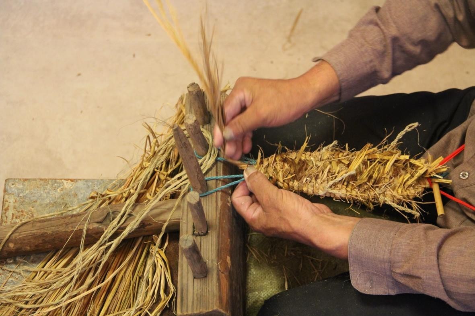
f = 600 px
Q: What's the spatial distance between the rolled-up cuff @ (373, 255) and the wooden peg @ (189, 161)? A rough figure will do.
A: About 11 inches
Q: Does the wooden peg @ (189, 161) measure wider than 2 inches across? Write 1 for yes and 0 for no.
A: 0
